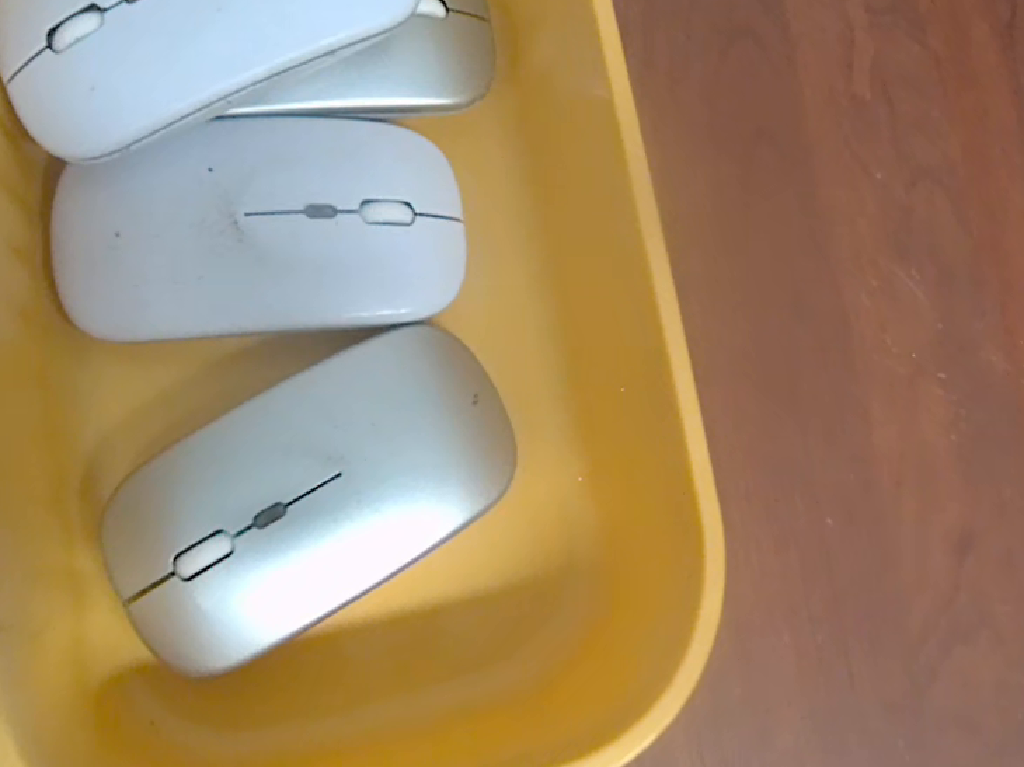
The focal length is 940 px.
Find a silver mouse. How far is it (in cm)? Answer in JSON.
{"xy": [356, 466], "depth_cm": 24.7}
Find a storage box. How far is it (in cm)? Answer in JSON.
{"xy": [515, 665], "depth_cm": 27.3}
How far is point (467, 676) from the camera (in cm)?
26.9
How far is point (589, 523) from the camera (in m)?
0.282
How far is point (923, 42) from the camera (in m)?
0.359
